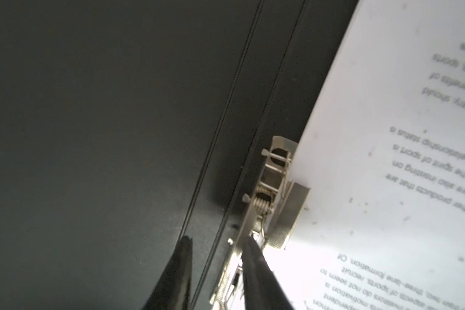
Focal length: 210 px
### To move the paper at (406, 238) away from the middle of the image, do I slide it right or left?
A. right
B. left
A

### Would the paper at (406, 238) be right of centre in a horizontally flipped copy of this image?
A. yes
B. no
B

